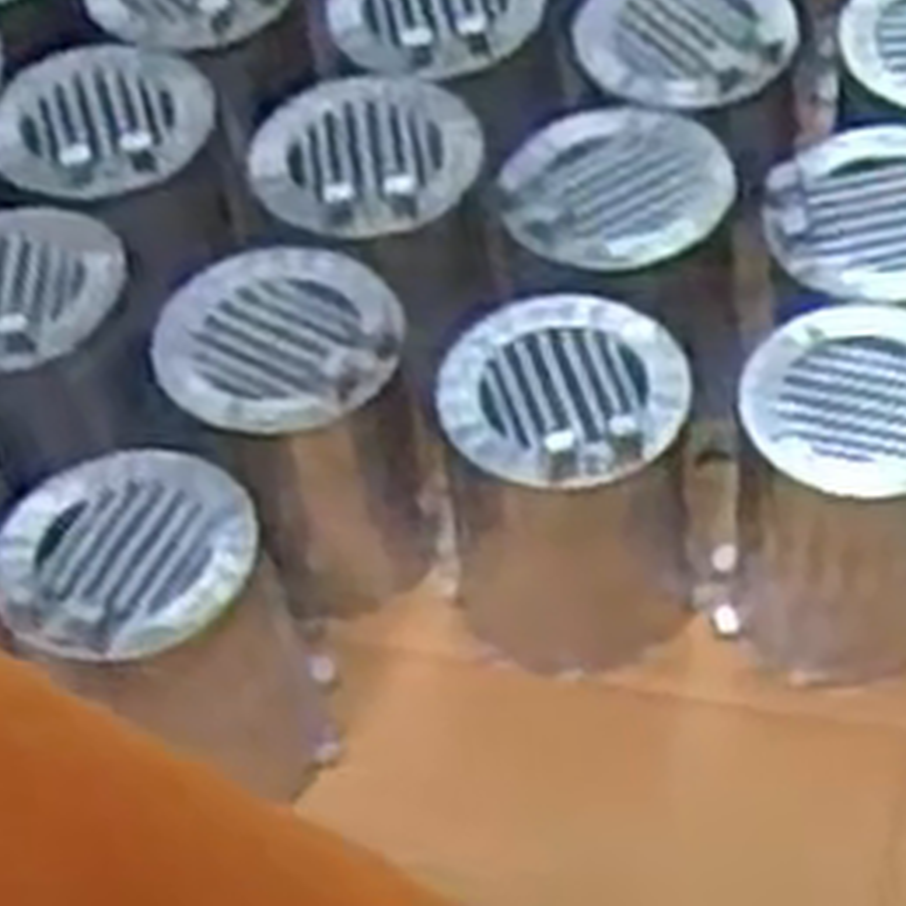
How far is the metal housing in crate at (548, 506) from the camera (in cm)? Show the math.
Edges: (563, 295), (563, 672)
Physical size ~ 13.8 cm
Size in the image = 672 - 295 = 377 px
Focal length ~ 2420 px
Distance = focal length * physical size / size in the image = 2420 * 13.8 / 377 = 88.6 cm
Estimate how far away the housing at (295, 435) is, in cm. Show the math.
Edges: (210, 265), (418, 582)
Physical size ~ 14.2 cm
Size in the image = sqrt((418 - 210)**2 + (582 - 265)**2) = 379 px
Distance = focal length * physical size / size in the image = 2420 * 14.2 / 379 = 90.7 cm
